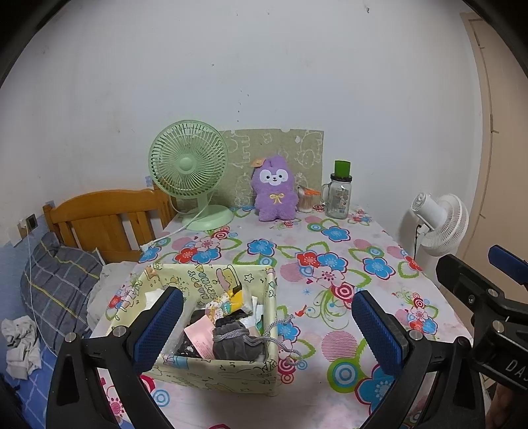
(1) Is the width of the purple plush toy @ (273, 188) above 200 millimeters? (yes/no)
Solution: no
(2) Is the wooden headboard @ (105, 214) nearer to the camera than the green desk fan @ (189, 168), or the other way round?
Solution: the green desk fan
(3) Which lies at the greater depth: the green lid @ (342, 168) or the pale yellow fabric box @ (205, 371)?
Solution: the green lid
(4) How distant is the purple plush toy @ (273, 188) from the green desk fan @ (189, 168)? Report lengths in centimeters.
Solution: 26.5 centimeters
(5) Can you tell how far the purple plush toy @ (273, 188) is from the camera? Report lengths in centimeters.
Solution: 62.1 centimeters
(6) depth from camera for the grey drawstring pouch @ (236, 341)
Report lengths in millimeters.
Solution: 201 millimeters
